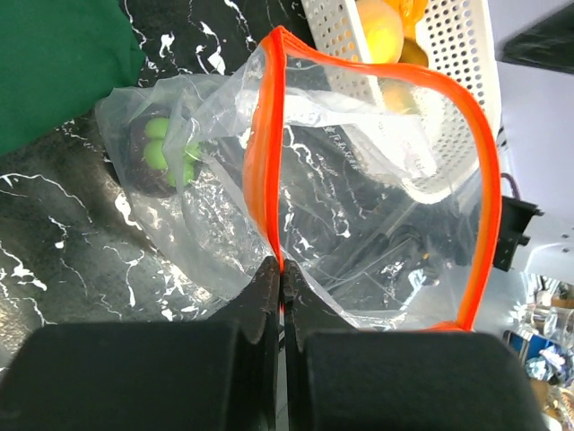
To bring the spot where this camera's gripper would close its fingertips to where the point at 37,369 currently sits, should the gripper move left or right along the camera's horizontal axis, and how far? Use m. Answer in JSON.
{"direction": "left", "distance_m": 0.021}

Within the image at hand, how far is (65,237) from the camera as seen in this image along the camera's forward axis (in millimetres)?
273

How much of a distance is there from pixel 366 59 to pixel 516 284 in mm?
706

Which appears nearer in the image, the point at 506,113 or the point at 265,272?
the point at 265,272

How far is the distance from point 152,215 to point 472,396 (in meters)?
0.31

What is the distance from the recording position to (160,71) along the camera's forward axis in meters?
0.30

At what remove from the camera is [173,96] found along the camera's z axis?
29.7 centimetres

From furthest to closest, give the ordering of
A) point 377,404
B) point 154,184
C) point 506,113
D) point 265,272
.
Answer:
point 506,113, point 154,184, point 265,272, point 377,404

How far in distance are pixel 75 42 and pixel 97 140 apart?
2.77 inches

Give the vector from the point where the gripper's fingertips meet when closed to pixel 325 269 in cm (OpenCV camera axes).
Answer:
(4.7, 4.3, 28.2)

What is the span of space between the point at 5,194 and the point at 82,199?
48 millimetres

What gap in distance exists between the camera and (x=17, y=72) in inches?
8.90

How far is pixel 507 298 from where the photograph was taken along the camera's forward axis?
764mm

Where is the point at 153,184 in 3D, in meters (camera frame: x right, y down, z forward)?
(-0.116, -0.030, 0.300)

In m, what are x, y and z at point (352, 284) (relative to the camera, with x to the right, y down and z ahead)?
(0.082, 0.084, 0.453)

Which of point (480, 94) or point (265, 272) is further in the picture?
point (480, 94)

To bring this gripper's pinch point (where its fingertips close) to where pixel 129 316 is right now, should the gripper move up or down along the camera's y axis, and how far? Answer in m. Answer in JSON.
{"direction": "down", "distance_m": 0.067}

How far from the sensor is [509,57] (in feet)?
0.71

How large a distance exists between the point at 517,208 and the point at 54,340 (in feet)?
1.61

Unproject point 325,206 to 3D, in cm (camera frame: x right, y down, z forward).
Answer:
(4.4, -1.4, 42.2)

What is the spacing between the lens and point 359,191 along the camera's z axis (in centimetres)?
44.3

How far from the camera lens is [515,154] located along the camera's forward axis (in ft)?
2.27

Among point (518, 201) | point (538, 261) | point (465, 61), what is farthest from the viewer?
point (465, 61)

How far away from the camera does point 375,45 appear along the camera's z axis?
34.3 centimetres

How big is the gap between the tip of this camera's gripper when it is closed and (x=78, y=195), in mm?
210

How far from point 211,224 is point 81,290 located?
0.12m

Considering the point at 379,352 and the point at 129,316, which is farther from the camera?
the point at 129,316
